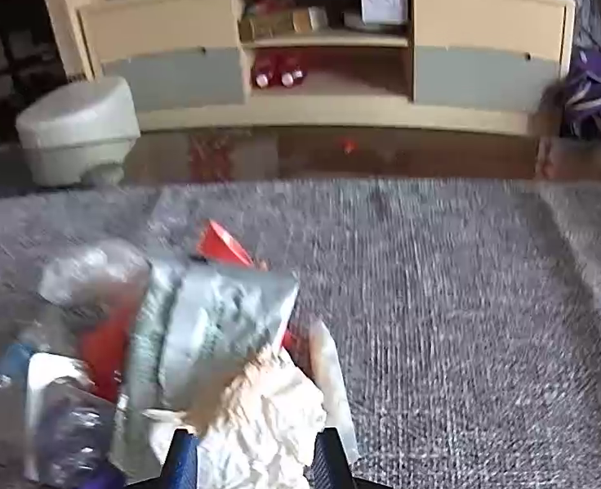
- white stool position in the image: 81,129
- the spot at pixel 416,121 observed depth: 1479 mm
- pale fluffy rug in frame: no
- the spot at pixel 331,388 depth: 223 mm
